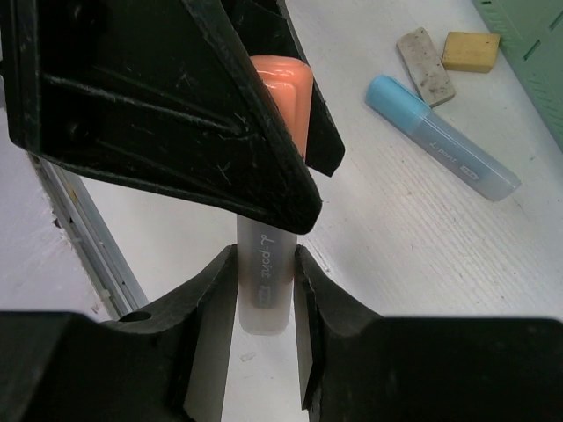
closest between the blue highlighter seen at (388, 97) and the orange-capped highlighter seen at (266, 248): The orange-capped highlighter
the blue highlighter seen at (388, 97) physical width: 2.2 cm
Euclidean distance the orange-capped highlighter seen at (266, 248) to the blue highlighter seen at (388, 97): 16.1 cm
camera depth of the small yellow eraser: 22.8 cm
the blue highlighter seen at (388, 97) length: 11.6 cm
